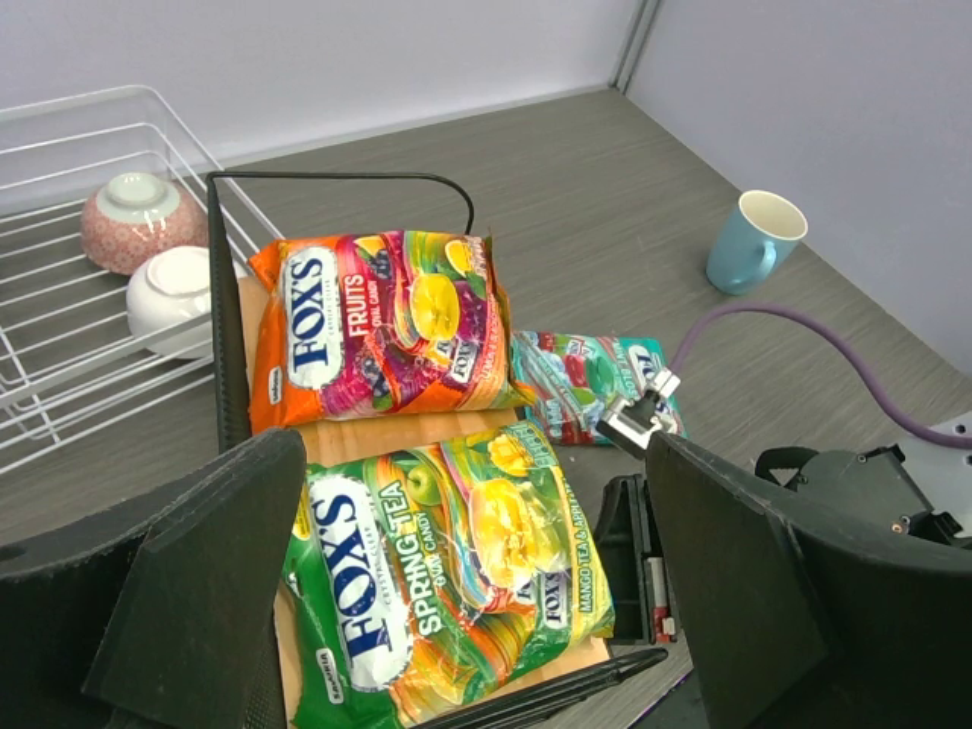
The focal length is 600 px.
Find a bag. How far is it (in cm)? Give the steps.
Location: (444, 573)
Edges: (296, 609), (593, 547)
Size in the image = sqrt((593 - 296)**2 + (609 - 547)**2) = 303 px
Actual size ~ 13.8 cm
Depth = focal length * actual size / size in the image = 600 * 13.8 / 303 = 27.3 cm
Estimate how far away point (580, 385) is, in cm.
55.8
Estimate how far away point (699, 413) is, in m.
0.604
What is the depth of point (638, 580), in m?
0.356
